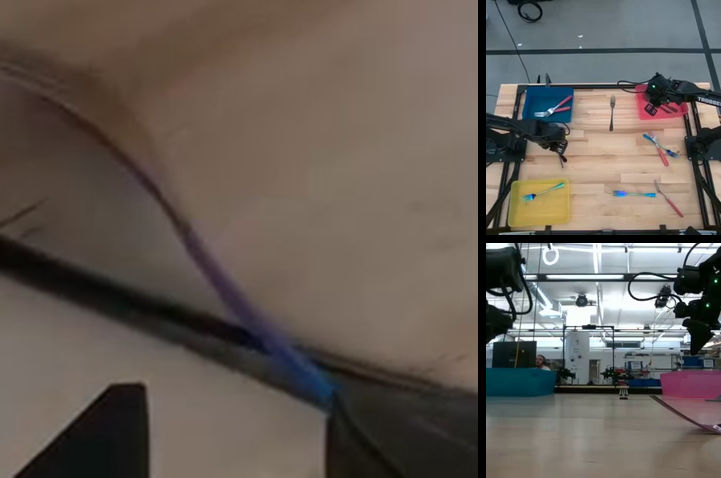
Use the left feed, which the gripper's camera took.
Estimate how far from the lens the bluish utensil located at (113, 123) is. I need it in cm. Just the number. 14.3
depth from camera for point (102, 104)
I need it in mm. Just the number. 142
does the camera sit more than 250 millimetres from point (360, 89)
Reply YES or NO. NO.
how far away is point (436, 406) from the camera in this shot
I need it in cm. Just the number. 16.2
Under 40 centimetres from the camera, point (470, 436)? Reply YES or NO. YES.
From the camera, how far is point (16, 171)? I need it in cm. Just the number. 14.2
